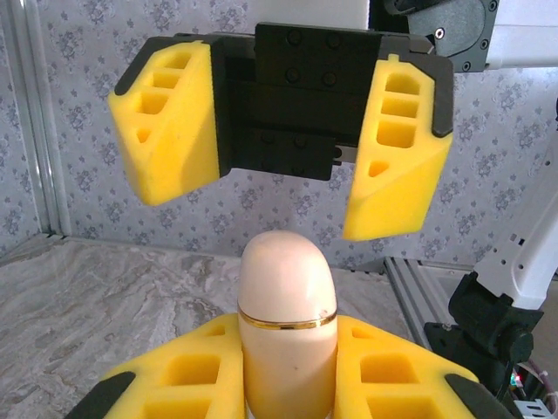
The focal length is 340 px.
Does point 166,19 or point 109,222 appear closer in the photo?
point 166,19

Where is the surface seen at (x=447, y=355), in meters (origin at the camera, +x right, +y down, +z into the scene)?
(0.241, 0.206, 0.479)

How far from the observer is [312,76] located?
0.440 feet

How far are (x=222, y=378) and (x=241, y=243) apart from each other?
69.1 cm

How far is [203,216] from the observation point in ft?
2.391

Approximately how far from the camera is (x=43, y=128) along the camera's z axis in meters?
0.659

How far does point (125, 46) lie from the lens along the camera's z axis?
0.609 meters

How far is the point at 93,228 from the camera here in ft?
2.464

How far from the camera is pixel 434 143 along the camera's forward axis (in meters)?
0.086

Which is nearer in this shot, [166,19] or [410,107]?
[410,107]

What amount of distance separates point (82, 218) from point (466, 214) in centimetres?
82.4

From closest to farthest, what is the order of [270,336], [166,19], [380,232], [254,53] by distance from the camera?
1. [270,336]
2. [380,232]
3. [254,53]
4. [166,19]

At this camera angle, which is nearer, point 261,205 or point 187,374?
point 187,374

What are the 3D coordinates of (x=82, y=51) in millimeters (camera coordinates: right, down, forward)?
(-355, -287, 616)

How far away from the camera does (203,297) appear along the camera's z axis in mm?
553

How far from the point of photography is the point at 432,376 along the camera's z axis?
2.42 inches

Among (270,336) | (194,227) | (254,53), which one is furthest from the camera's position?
(194,227)

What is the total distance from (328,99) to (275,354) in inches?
4.05

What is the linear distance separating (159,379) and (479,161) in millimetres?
753

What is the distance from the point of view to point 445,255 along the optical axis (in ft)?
2.457

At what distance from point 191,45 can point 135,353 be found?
0.426 m

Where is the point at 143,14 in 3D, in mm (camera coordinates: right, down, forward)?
(-232, -338, 588)

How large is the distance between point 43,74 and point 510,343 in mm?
838
